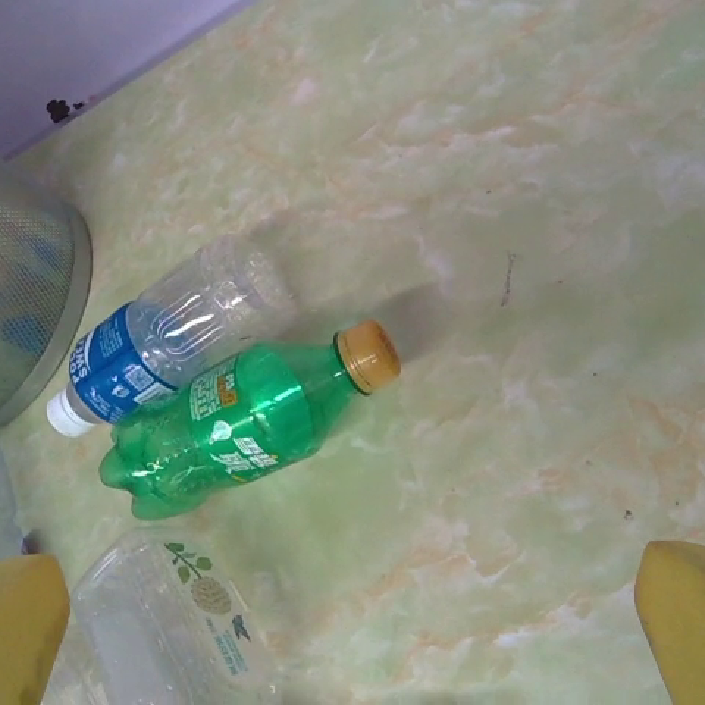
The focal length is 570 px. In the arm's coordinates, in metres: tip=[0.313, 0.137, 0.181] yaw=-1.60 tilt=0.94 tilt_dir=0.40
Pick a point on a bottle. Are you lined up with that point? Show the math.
Bottle: pixel (254, 414)
Where the gripper would land if lowered straight down: (558, 577)
Offset right in the picture ≈ -0.107 m
Offset up in the picture ≈ 0.070 m
Picture right, in the arm's axes = (cos(yaw), sin(yaw)) = (cos(-1.60), sin(-1.60)) = (-0.029, -1.000)
Picture up, in the arm's axes = (-sin(yaw), cos(yaw)) = (1.000, -0.029)
Move = offset right · picture right + offset up · picture up = -0.107 · (-0.029, -1.000) + 0.070 · (1.000, -0.029) = (0.073, 0.105) m
New position = tip + move = (0.313, 0.137) + (0.073, 0.105) = (0.386, 0.242) m
Distance to move = √(0.073² + 0.105²) = 0.128 m
Lined up (within 0.02 m)? 0.128 ≥ 0.02, so no
